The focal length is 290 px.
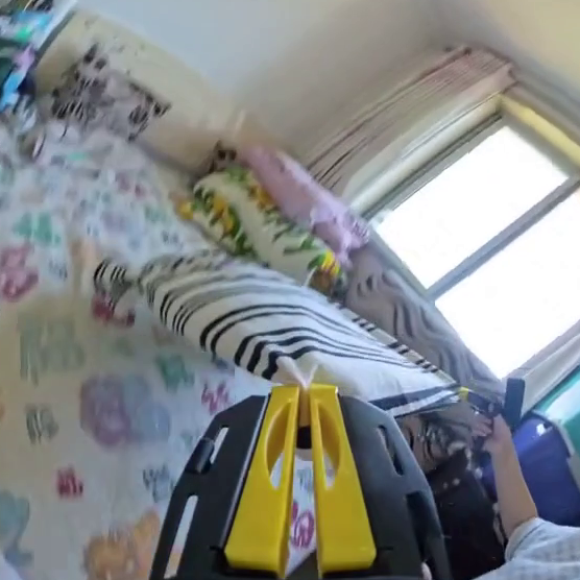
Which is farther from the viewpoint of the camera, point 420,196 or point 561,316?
point 420,196

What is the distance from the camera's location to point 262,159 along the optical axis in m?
2.388

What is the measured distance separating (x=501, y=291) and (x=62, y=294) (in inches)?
108.18

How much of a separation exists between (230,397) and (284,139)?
9.413 feet

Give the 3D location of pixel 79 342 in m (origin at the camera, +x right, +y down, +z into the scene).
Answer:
(-0.607, 0.109, 0.719)

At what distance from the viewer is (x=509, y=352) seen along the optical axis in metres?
1.899

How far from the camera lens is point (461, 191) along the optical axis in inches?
97.55

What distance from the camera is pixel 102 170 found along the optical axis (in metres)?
1.558

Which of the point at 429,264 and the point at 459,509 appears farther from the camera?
the point at 429,264

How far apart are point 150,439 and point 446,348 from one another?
1.756 metres

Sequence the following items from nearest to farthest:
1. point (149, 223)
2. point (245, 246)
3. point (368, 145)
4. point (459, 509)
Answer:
point (459, 509)
point (149, 223)
point (245, 246)
point (368, 145)

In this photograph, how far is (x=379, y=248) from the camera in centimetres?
258.6

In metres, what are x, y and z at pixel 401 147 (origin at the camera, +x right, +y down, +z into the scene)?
(0.961, -1.351, 2.493)

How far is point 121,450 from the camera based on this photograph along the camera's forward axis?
570mm

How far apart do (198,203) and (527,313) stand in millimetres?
2613

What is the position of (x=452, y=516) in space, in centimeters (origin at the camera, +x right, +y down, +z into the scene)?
(79.0, 102.1, 95.9)

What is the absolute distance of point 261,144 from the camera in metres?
2.929

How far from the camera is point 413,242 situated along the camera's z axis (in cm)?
267.6

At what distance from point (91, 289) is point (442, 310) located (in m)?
2.466

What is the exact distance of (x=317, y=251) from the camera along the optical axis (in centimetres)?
195.0

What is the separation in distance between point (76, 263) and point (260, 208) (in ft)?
4.477

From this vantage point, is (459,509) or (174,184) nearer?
(459,509)

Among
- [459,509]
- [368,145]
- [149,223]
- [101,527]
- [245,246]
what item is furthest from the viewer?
[368,145]
